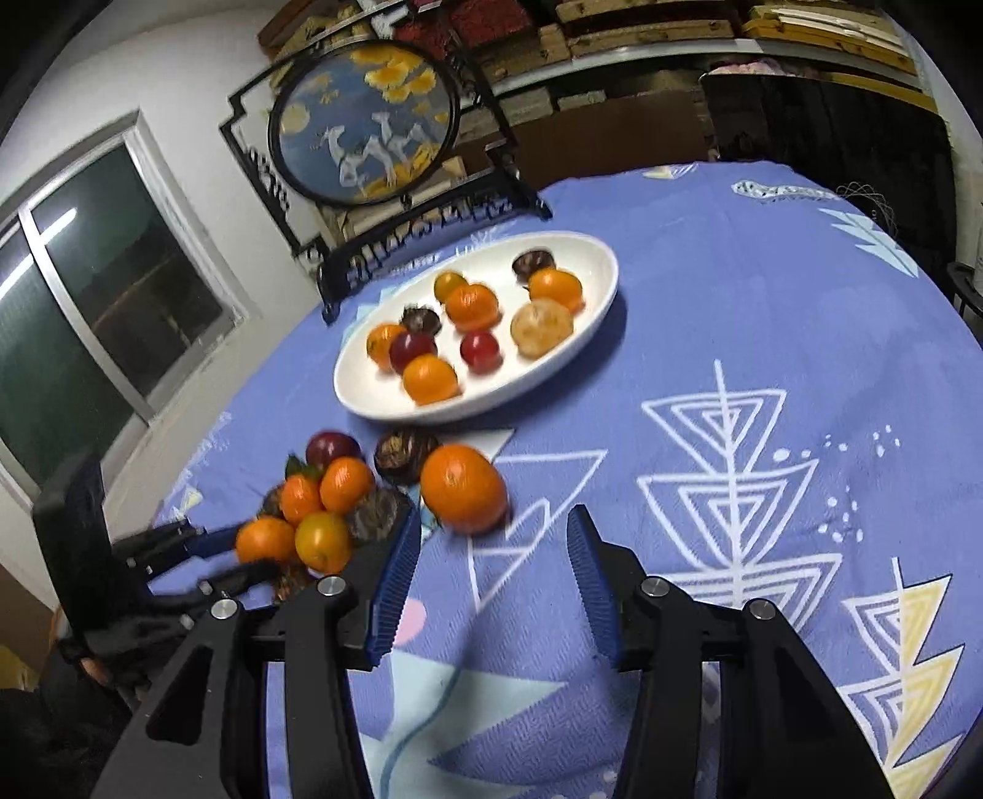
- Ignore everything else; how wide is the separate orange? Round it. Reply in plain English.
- Width-wise, the separate orange comes in at 5 cm.
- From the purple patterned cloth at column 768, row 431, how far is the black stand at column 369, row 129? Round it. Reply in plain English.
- The vector from the purple patterned cloth to the black stand has a length of 63 cm.
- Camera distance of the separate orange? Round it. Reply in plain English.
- Looking through the camera, the separate orange is about 17 cm away.
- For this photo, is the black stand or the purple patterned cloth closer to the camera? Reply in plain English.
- Depth-wise, of the black stand and the purple patterned cloth, the nearer is the purple patterned cloth.
